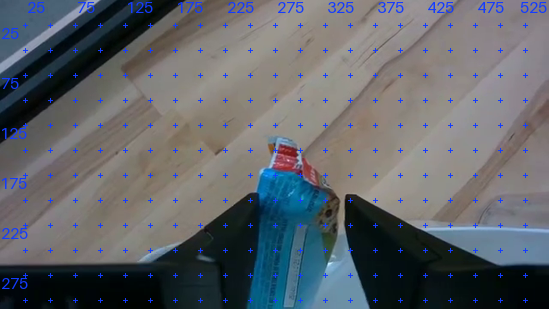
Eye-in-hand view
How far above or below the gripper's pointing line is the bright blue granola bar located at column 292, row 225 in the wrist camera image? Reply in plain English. On the wrist cam picture, the bright blue granola bar located at column 292, row 225 is away from where the fingers aim, vertically, by 0.5 centimeters down.
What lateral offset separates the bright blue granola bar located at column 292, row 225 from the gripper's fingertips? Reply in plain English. The horizontal offset in the image from the tool tip to the bright blue granola bar located at column 292, row 225 is 0.4 centimeters left.
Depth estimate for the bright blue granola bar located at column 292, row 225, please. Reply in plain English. From the lens, the bright blue granola bar located at column 292, row 225 is about 10.6 centimeters away.
